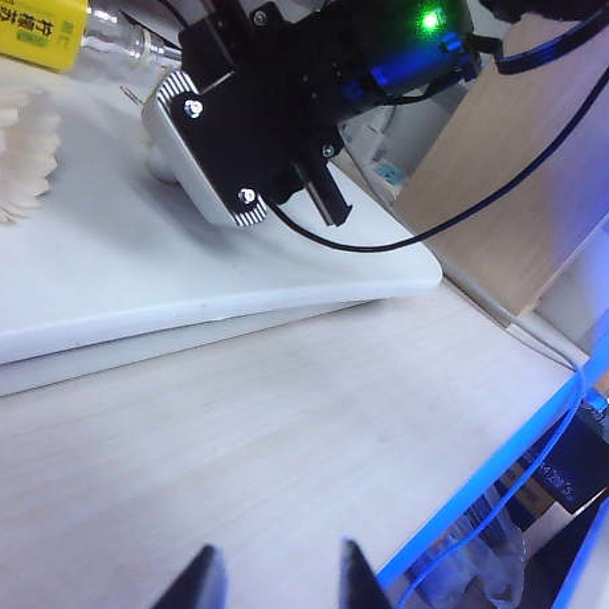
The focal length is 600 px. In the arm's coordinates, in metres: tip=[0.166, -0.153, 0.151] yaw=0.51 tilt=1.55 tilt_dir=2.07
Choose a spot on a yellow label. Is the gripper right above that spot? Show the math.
Yellow label: pixel (37, 32)
Where the gripper would land: below the image
Gap right in the image ≈ -0.191 m
Gap up in the image ≈ 0.370 m
Image right, in the arm's axes = (cos(yaw), sin(yaw)) = (cos(0.51), sin(0.51)) = (0.873, 0.488)
Image up, in the arm's axes = (-sin(yaw), cos(yaw)) = (-0.488, 0.873)
Move = gap right × image right + gap up × image up = -0.191 × (0.873, 0.488) + 0.370 × (-0.488, 0.873) = (-0.347, 0.230) m
Goal = tip + move = (0.166, -0.153) + (-0.347, 0.230) = (-0.181, 0.077) m
Distance to move = √((-0.347)² + 0.230²) = 0.416 m
Lined up (within 0.02 m)? 0.416 ≥ 0.02, so no
